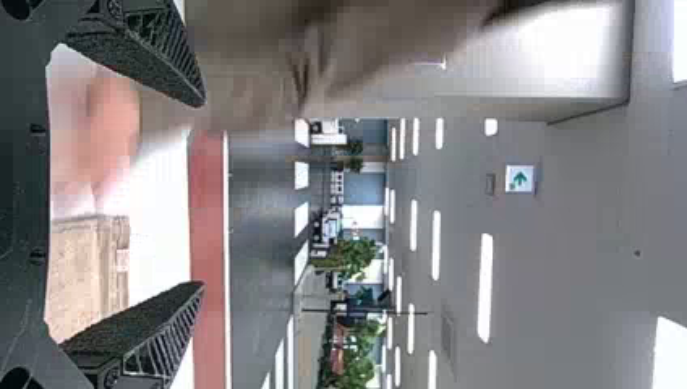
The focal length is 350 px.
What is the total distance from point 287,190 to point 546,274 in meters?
4.11

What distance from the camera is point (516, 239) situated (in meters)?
3.40

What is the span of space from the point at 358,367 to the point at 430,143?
23.992 ft

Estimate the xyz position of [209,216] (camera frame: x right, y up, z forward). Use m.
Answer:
(-1.048, -0.183, 2.744)

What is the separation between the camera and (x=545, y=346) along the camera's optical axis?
286.8 centimetres

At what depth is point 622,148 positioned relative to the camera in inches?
81.44

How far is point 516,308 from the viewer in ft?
11.08

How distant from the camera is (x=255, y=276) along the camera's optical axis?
13.347 feet

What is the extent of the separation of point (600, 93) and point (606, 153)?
408mm

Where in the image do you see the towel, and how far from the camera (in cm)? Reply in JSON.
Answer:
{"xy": [73, 271], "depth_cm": 35.9}

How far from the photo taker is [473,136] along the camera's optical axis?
463.9cm

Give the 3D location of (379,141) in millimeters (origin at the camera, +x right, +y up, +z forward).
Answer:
(1252, 1770, 12151)

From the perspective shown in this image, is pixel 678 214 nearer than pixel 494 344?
Yes

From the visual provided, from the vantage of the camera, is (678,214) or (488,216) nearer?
(678,214)

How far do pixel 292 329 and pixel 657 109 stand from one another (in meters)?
5.94

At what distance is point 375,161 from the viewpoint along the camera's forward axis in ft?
40.09

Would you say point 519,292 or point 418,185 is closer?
point 519,292

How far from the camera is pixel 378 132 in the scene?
1214.5cm
